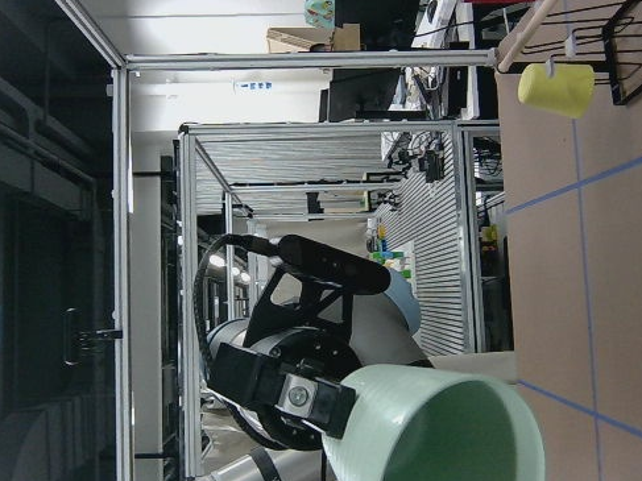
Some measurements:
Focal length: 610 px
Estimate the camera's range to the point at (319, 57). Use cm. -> Estimated at 148.5 centimeters.
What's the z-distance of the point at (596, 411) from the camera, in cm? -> The depth is 103.9 centimeters.
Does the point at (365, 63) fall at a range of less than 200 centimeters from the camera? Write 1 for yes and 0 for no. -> 1
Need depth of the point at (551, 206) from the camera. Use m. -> 1.196 meters, roughly.
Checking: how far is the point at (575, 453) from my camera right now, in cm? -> 113.0 centimeters, roughly.
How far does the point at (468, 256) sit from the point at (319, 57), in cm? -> Somewhere around 89.3 centimeters.
